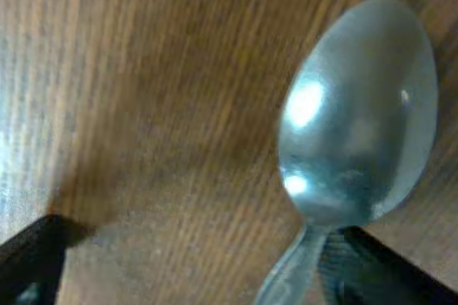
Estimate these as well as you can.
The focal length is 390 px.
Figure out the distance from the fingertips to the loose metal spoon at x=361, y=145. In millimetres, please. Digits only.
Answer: 46
